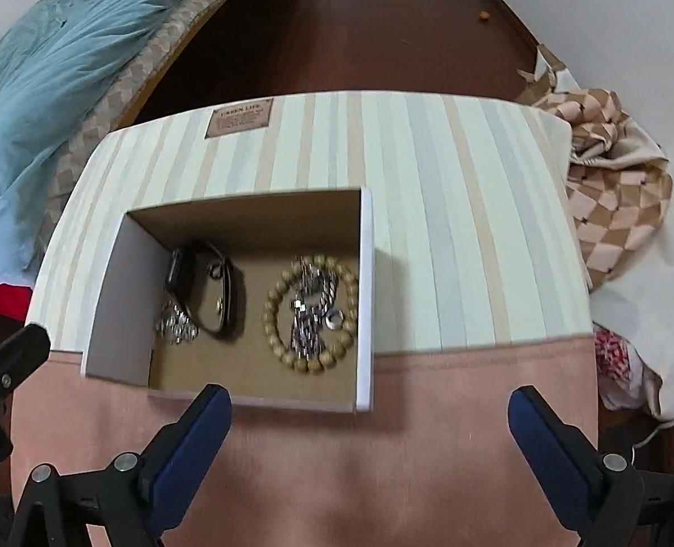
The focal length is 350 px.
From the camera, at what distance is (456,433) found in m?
0.193

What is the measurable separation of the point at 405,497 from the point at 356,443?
4.8 cm

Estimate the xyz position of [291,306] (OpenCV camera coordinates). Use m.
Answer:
(-0.032, 0.023, 0.240)

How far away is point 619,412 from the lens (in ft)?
1.646

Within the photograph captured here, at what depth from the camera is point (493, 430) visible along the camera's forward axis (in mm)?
189

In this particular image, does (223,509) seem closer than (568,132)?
Yes

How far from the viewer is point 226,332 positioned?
9.29 inches

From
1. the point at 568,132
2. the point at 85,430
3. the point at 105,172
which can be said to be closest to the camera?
the point at 85,430

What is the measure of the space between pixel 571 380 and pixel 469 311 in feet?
0.300

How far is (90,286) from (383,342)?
0.288 meters

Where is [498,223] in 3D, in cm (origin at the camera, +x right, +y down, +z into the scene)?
(12.5, -4.0, 24.8)

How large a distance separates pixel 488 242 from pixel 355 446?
0.174 meters

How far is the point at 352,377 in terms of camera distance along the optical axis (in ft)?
0.708

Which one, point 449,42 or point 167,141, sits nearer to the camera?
point 167,141

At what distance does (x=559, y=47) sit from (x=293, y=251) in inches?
48.02

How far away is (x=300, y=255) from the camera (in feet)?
0.839

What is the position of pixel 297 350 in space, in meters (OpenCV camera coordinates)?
(-0.027, 0.050, 0.225)

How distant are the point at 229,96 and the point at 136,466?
1.273m

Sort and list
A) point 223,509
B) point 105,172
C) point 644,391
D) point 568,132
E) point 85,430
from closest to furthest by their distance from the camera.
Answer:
point 223,509, point 85,430, point 568,132, point 105,172, point 644,391

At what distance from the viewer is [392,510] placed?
0.178 metres

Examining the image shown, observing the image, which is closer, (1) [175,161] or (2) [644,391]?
(1) [175,161]

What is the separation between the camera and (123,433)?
221mm

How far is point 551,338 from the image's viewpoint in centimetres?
20.6
